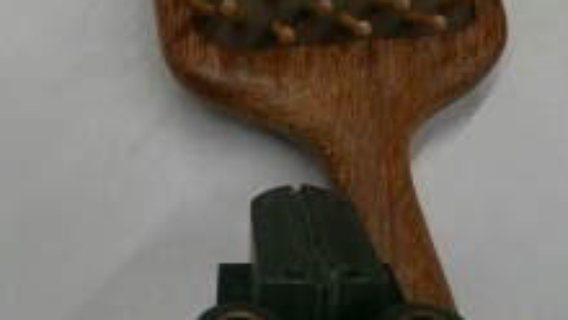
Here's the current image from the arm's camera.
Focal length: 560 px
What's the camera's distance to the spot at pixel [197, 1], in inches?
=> Approximately 4.4 inches
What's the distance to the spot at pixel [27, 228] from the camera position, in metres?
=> Approximately 0.117 metres
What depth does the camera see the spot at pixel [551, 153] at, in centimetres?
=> Approximately 13.9 centimetres
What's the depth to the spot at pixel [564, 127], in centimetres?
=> Approximately 14.3 centimetres
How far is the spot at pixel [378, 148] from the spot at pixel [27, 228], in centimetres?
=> Approximately 7.6 centimetres
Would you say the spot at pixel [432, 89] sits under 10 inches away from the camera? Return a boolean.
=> True
